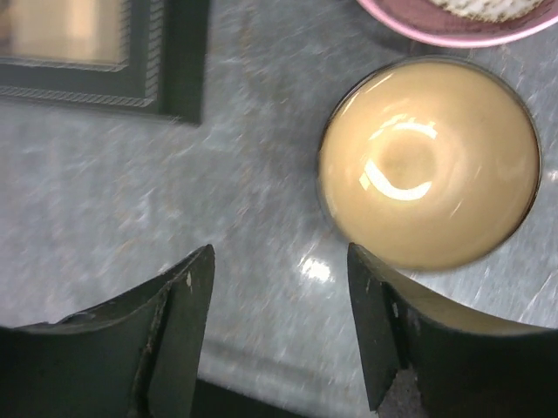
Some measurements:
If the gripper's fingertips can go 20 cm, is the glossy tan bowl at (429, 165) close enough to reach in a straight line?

yes

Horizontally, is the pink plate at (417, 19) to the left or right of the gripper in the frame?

right

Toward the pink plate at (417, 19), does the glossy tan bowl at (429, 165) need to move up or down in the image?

up

